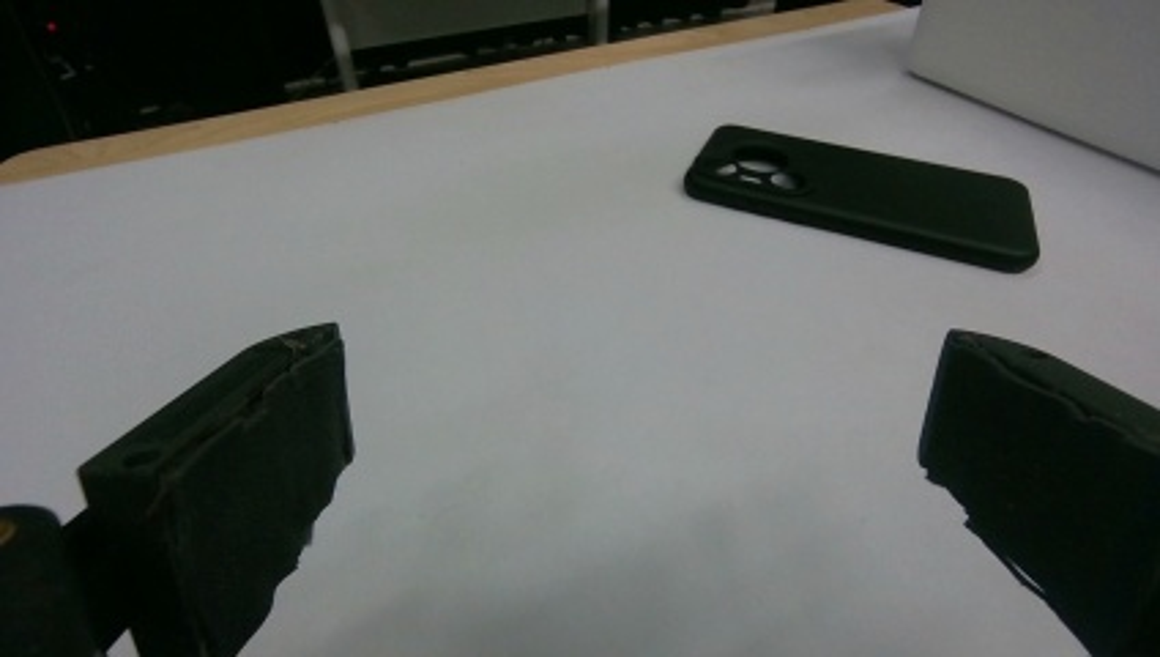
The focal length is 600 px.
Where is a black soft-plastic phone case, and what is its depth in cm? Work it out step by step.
Position in the image: (920, 206)
Edge pixels: (698, 156), (1035, 231)
Apparent size = √((1035 − 698)² + (231 − 156)²) = 345 px
Physical size ≈ 16.1 cm
Distance from the camera = focal length × physical size / apparent size = 600 × 16.1 / 345 = 28.0 cm
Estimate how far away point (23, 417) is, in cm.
20.4
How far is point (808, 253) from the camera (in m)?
0.28
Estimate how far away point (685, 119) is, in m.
0.38
